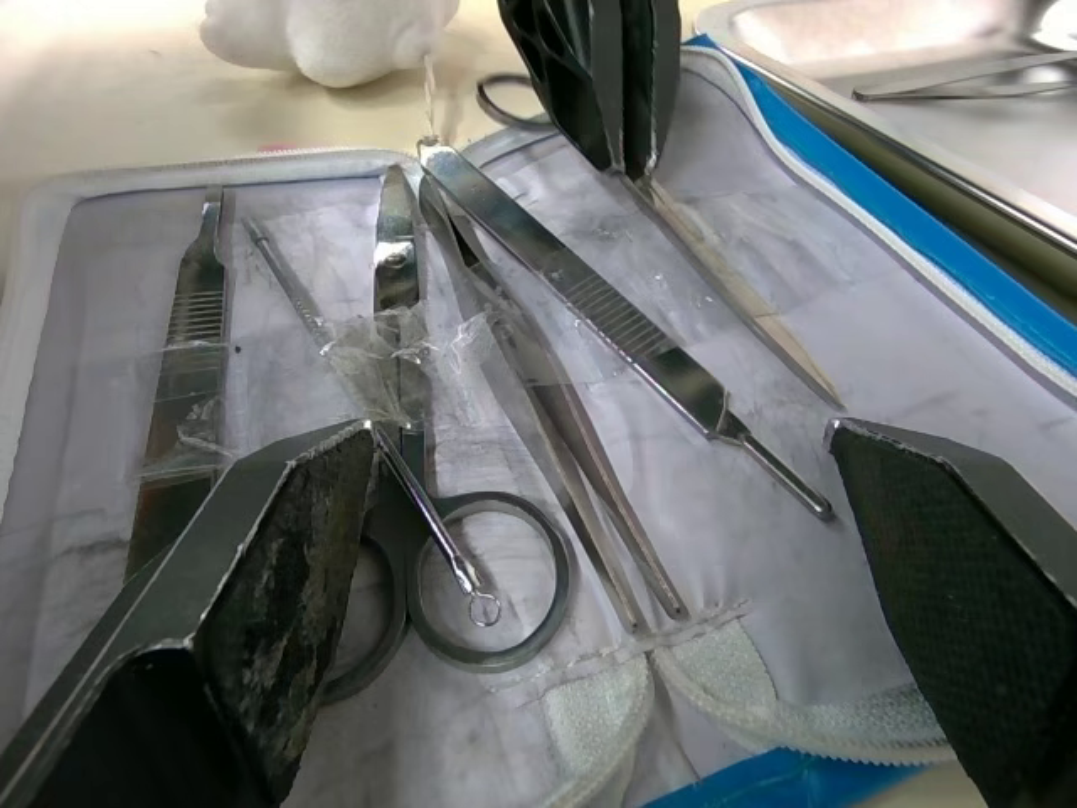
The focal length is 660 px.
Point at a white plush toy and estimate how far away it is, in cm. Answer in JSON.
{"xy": [342, 42], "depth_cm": 20.6}
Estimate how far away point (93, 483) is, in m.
0.10
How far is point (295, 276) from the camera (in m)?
0.14
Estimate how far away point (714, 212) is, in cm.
14.7
